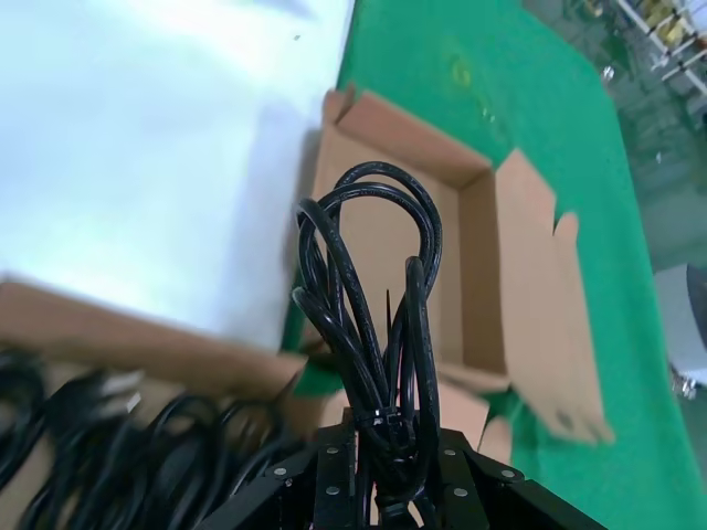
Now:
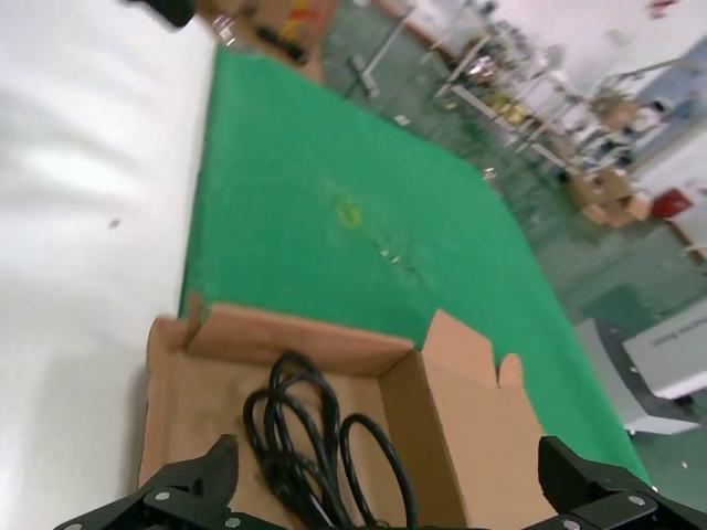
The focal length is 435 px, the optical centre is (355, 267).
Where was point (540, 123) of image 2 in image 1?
[703, 46]
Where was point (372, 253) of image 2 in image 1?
[474, 108]
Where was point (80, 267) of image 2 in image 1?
[276, 59]
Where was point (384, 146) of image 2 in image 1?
[508, 25]
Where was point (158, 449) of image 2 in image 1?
[322, 162]
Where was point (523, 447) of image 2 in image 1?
[558, 278]
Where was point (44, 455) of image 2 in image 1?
[259, 155]
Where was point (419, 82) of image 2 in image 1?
out of view
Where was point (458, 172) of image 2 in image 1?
[575, 65]
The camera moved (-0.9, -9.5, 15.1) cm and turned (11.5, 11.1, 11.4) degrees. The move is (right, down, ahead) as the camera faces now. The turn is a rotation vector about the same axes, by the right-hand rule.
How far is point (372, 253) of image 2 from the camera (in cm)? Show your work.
Match in image 1: (474, 108)
Lens distortion: small
With the camera's turn undone = (474, 108) rotated by (-11.5, -11.1, -11.4) degrees = (361, 193)
Shift in y = 193 − 253 = -60 px
Pixels from centre = 193 − 267 = -74 px
Depth = (focal length × move down − pixels from centre × move ahead) ÷ shift = (435 × (-9.5) − (-74) × 15.1) ÷ (-60) = (-4132.5 − (-1117.4)) ÷ (-60) = -3015.1 ÷ (-60) = 50.3 cm
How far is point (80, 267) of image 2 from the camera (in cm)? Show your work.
Match in image 1: (276, 59)
Lens distortion: small
With the camera's turn undone = (276, 59) rotated by (-11.5, -11.1, -11.4) degrees = (162, 176)
Shift in y = 176 − 267 = -91 px
Pixels from centre = 176 − 267 = -91 px
Depth = (focal length × move down − pixels from centre × move ahead) ÷ shift = (435 × (-9.5) − (-91) × 15.1) ÷ (-91) = (-4132.5 − (-1374.1)) ÷ (-91) = -2758.4 ÷ (-91) = 30.3 cm
